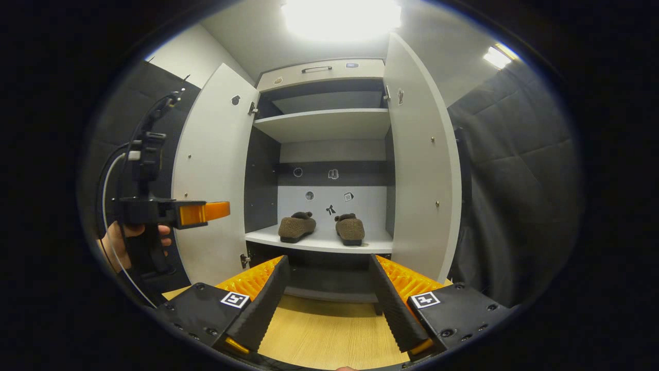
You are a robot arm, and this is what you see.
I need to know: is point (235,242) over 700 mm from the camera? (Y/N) N.
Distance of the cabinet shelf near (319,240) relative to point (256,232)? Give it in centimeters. 22.7 cm.
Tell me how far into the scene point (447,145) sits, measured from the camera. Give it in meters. 0.149 m.
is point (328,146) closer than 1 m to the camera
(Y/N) Y.
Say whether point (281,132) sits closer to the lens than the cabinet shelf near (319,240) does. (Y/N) N.
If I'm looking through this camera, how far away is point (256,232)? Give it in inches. 20.2 in.
